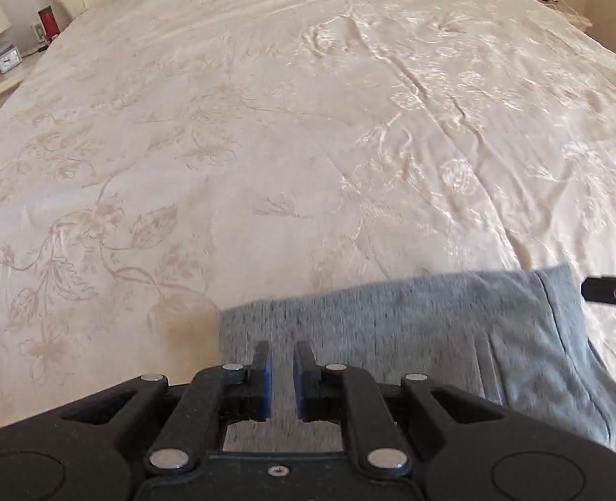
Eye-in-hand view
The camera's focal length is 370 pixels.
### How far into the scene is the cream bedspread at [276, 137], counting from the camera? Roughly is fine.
about 17 inches

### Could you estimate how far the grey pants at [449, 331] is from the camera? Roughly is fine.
about 11 inches

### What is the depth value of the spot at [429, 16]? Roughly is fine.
about 31 inches

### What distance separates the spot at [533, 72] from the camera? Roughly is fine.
about 23 inches

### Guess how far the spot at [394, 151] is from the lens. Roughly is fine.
about 16 inches

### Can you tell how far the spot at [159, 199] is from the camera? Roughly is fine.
about 15 inches

